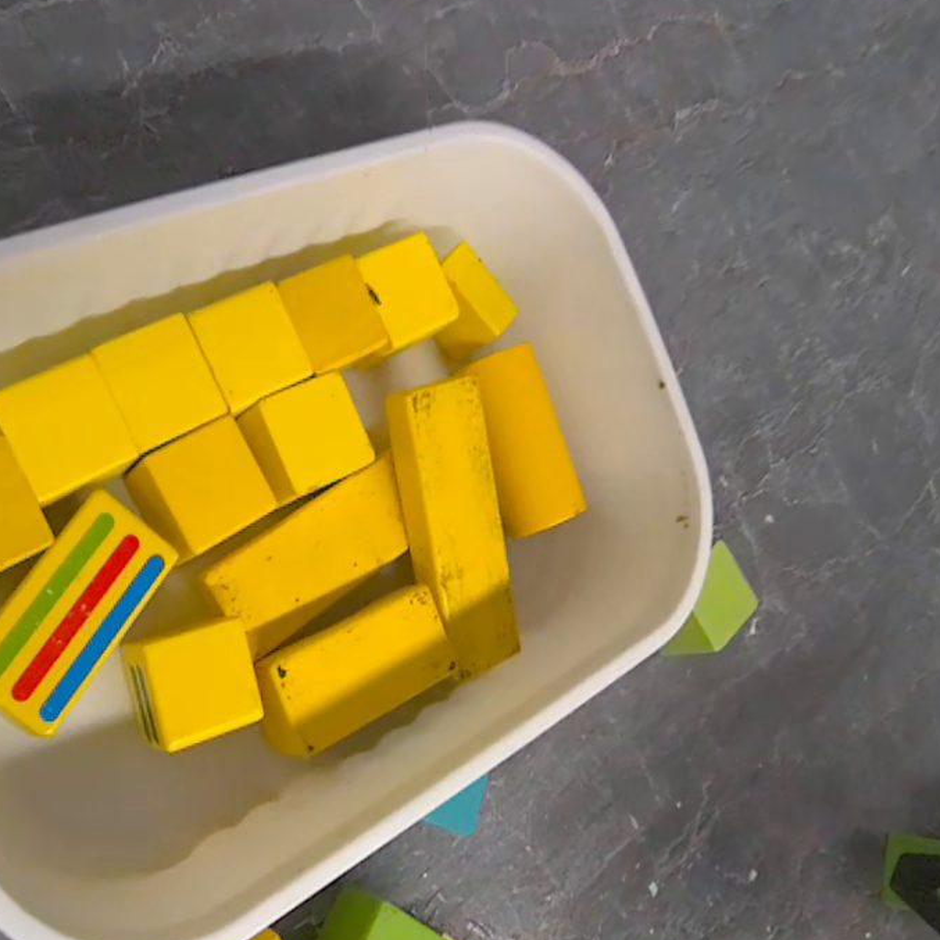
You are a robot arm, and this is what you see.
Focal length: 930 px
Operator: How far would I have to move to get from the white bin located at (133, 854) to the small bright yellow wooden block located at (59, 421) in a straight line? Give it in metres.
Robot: 0.115 m
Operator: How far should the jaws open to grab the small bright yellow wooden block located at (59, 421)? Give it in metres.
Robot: 0.029 m
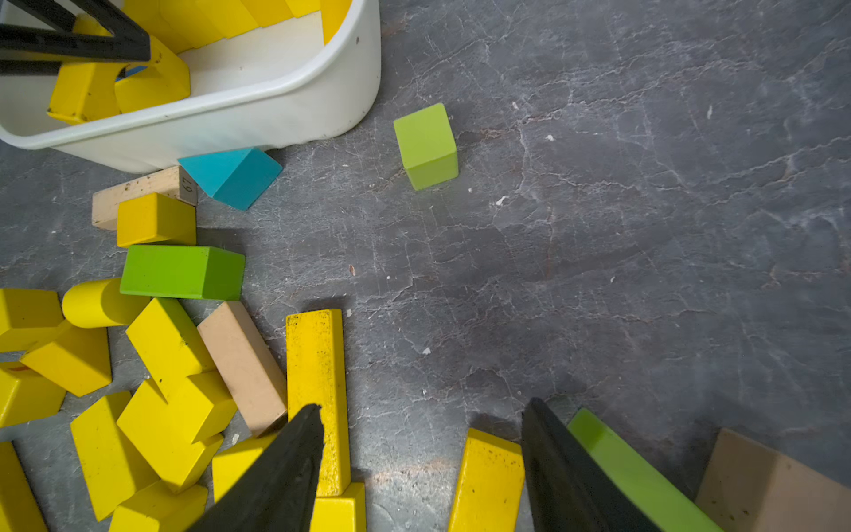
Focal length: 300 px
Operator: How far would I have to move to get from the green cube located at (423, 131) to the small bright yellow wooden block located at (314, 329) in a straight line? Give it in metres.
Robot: 0.122 m
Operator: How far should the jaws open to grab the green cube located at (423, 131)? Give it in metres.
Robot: 0.030 m
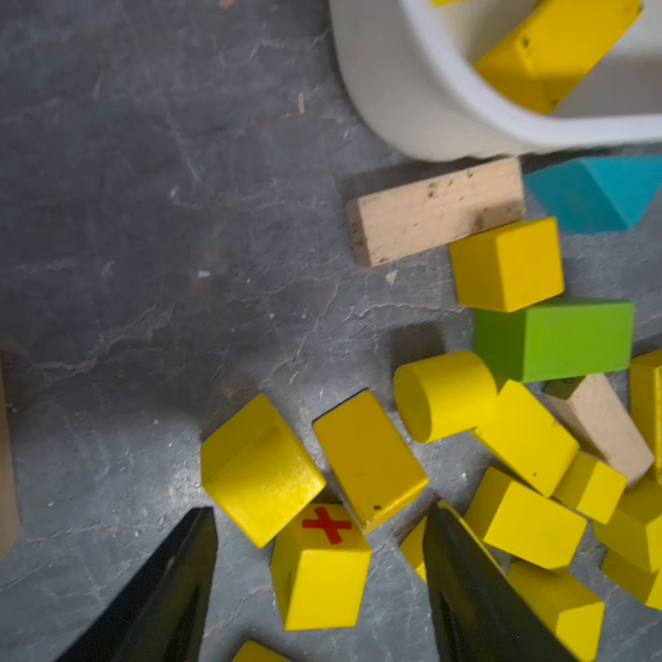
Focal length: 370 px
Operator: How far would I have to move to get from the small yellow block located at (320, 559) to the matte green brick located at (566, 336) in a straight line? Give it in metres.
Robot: 0.125 m
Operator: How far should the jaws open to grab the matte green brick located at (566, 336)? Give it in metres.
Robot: 0.031 m
